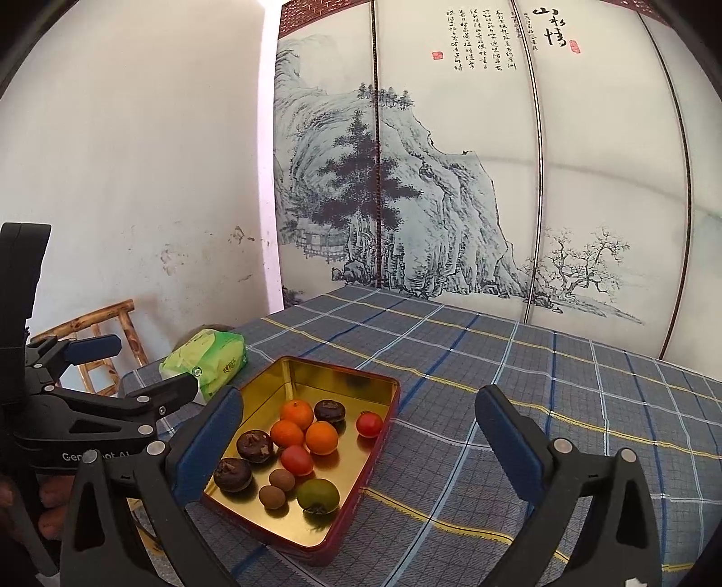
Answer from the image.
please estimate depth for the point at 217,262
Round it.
102 centimetres
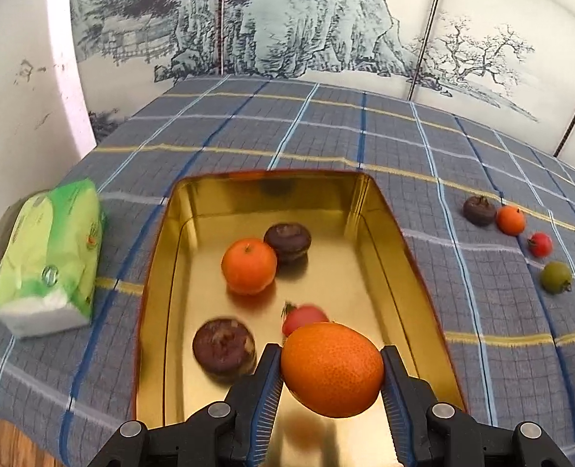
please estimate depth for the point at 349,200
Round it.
29 centimetres
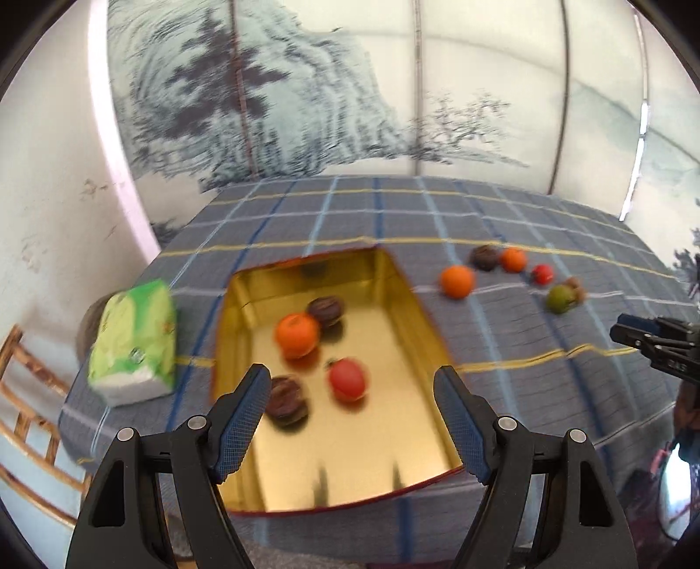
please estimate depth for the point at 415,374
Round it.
23 centimetres
